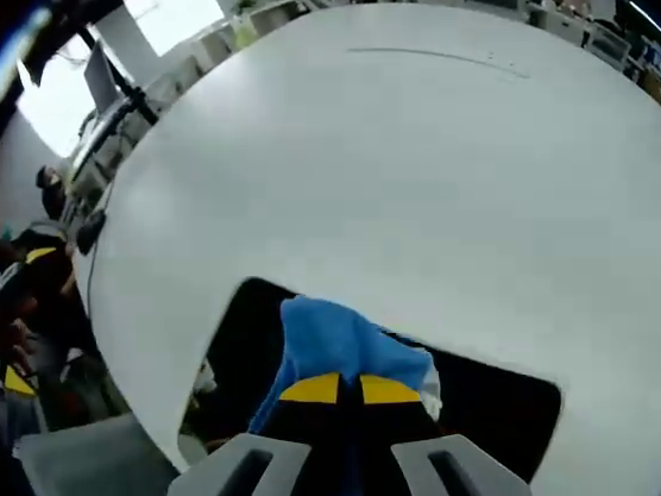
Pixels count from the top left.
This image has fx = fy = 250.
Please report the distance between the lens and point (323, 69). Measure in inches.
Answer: 12.4 in
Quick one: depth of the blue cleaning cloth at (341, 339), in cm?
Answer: 11.4 cm
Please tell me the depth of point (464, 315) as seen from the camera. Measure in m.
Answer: 0.127 m
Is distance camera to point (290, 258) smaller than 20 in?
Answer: yes
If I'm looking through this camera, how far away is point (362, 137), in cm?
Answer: 21.3 cm
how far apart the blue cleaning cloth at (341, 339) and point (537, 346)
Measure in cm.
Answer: 12.0 cm
